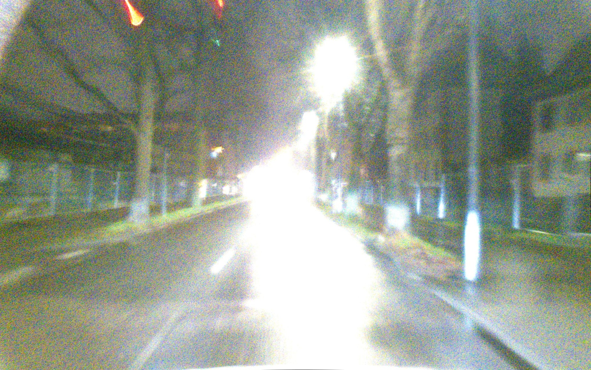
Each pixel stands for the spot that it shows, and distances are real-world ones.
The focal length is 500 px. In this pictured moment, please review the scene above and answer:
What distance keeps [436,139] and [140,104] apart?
39168 millimetres

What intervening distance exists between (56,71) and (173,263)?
35.1 ft

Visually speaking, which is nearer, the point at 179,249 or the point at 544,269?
the point at 544,269

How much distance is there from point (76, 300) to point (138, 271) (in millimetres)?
2137

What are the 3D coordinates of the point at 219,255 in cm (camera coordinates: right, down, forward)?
(-171, 148, 1056)

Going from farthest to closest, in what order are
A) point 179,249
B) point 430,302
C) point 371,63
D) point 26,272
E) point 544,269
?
1. point 371,63
2. point 179,249
3. point 544,269
4. point 26,272
5. point 430,302

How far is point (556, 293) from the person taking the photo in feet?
22.7

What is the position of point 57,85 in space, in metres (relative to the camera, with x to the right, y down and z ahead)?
(-8.18, -3.10, 16.74)

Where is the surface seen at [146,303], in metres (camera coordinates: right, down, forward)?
(-1.92, 1.45, 6.23)

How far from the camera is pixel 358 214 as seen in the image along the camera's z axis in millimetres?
23209

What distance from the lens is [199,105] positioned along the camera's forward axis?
29.7m

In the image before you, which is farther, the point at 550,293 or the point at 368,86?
the point at 368,86

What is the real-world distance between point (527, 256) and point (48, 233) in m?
12.2

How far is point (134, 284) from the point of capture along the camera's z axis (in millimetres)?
7487

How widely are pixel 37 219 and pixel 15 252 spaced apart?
7.01m

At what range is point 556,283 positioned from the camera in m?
7.65

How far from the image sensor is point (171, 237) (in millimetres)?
14288

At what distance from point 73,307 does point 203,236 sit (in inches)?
327

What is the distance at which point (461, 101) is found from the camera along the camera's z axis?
160 feet

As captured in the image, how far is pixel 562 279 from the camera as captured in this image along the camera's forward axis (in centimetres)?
785

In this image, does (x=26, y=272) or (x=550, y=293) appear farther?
(x=26, y=272)

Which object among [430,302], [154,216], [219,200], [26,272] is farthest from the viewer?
[219,200]

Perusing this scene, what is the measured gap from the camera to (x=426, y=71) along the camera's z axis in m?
13.9
